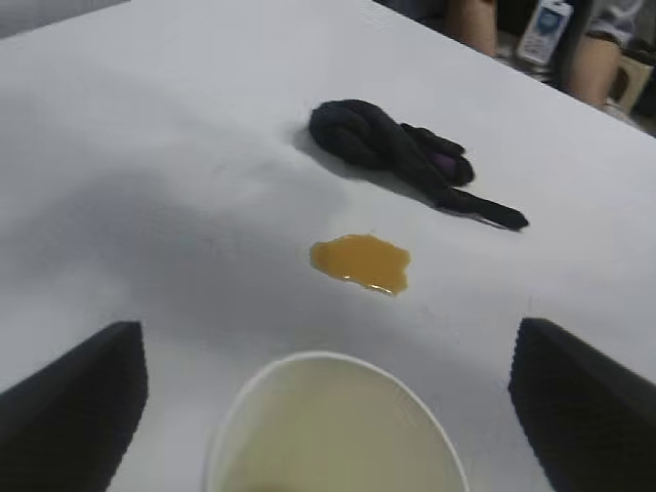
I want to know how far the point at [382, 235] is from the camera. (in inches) 12.3
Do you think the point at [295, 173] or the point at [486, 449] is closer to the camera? point at [486, 449]
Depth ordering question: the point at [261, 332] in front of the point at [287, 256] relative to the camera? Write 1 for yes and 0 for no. 1
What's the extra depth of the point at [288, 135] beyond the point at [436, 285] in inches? 2.3
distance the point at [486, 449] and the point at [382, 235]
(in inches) 5.0
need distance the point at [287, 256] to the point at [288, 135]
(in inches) 4.3
